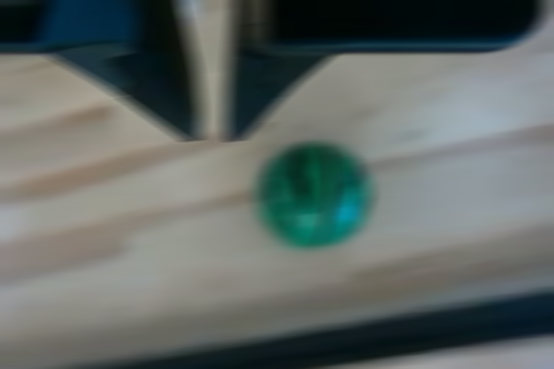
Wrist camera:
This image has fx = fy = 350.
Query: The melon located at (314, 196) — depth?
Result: It's about 17.3 cm away.
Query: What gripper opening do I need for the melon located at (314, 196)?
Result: Around 5.8 cm, I'd say.
